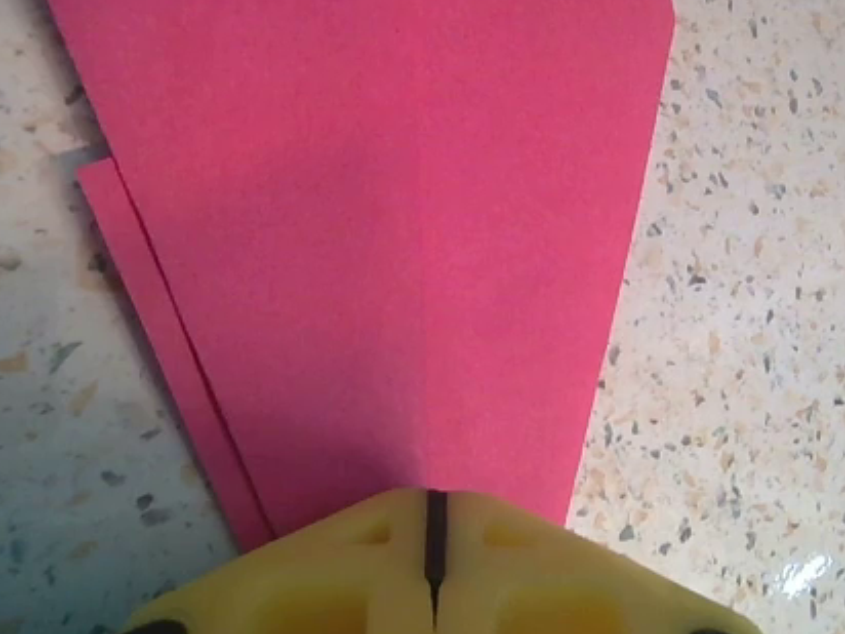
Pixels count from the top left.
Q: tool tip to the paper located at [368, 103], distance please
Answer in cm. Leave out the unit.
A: 5.2
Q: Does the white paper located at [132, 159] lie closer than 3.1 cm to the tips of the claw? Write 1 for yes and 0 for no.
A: no white paper visible
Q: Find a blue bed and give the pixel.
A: not in view
